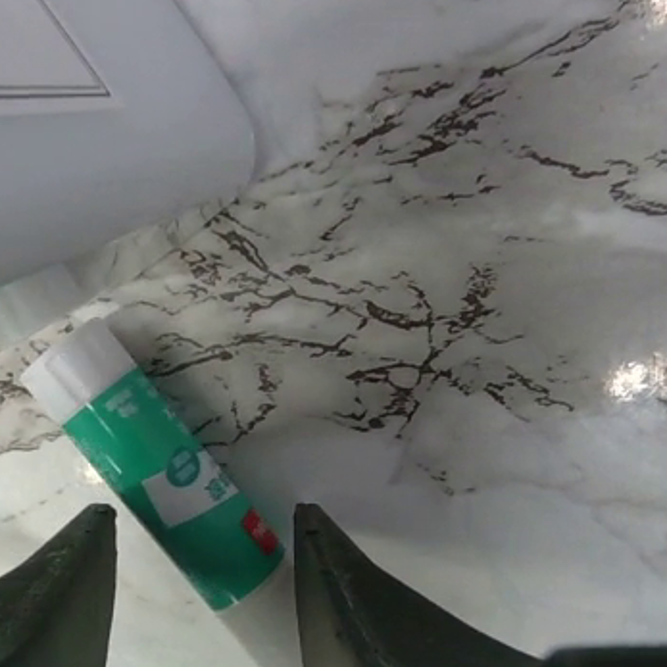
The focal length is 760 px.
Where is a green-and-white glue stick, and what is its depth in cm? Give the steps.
Location: (85, 379)
Edge pixels: (152, 533), (225, 474)
Size in pixels = √((225 − 152)² + (533 − 474)²) = 94 px
True size ≈ 1.8 cm
Depth = focal length × true size / size in pixels = 760 × 1.8 / 94 = 14.6 cm
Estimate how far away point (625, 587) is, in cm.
13.9
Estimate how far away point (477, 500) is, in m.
0.142
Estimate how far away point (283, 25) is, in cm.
12.1
